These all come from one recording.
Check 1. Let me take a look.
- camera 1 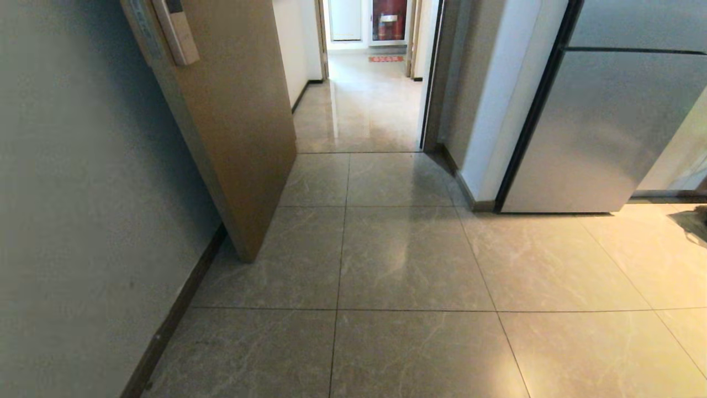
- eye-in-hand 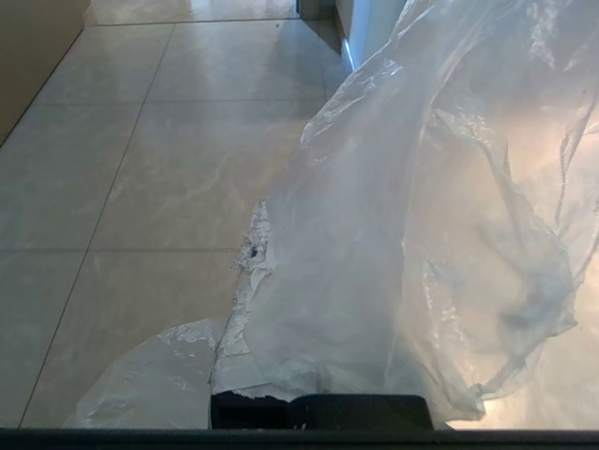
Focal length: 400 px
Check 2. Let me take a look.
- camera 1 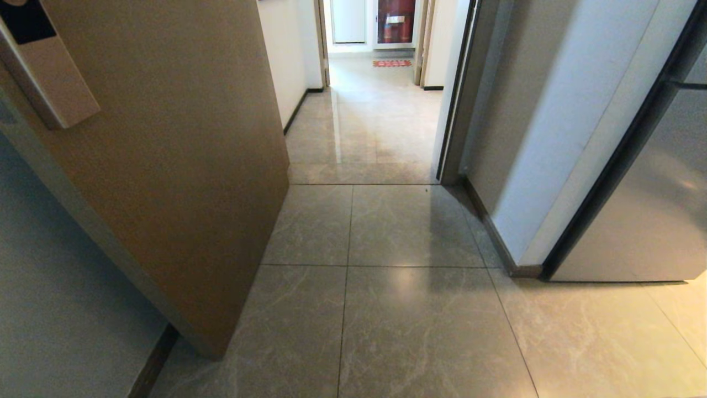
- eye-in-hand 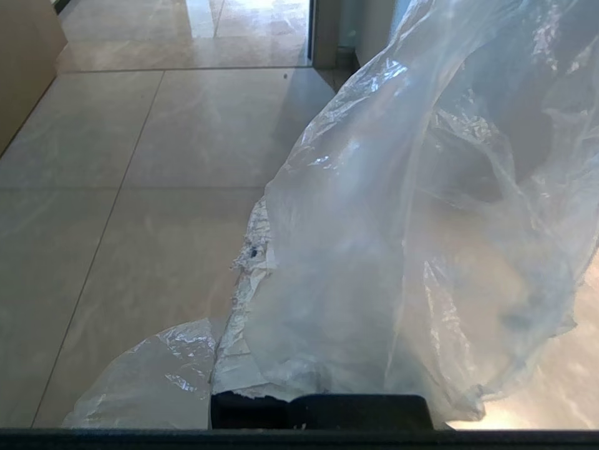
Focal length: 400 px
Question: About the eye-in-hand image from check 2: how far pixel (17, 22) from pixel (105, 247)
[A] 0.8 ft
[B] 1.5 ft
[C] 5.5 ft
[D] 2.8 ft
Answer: [D] 2.8 ft

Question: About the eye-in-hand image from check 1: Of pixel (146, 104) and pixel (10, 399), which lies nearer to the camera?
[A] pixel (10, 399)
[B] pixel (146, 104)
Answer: [A] pixel (10, 399)

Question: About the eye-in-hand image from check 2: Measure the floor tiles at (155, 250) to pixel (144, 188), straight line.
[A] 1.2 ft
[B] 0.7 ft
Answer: [B] 0.7 ft

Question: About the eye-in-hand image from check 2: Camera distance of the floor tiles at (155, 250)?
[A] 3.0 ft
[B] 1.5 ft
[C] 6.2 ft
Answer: [A] 3.0 ft

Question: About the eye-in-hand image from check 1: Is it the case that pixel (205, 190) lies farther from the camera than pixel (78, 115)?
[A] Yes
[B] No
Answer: [B] No

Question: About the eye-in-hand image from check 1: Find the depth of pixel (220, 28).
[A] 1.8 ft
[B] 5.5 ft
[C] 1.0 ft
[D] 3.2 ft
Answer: [B] 5.5 ft

